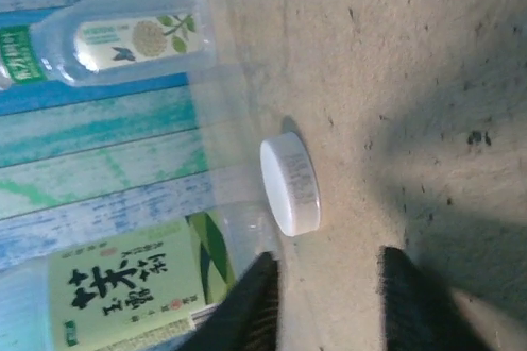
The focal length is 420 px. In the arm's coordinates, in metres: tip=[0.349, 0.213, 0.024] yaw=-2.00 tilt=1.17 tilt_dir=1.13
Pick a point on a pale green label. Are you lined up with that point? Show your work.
Pale green label: at (122, 298)
Where the gripper would land if it went straight down: (380, 256)
Error right in the picture ≈ -0.111 m
Error up in the picture ≈ -0.095 m
Picture right, in the arm's axes = (cos(yaw), sin(yaw)) = (cos(-2.00), sin(-2.00)) = (-0.416, -0.909)
Picture up, in the arm's axes = (-sin(yaw), cos(yaw)) = (0.909, -0.416)
Move = error right · picture right + error up · picture up = -0.111 · (-0.416, -0.909) + (-0.095) · (0.909, -0.416) = (-0.040, 0.140) m
New position = tip + move = (0.349, 0.213) + (-0.040, 0.140) = (0.309, 0.353) m
Distance to move = √((-0.040)² + 0.140²) = 0.146 m
Lined up (within 0.02 m)? 0.146 ≥ 0.02, so no
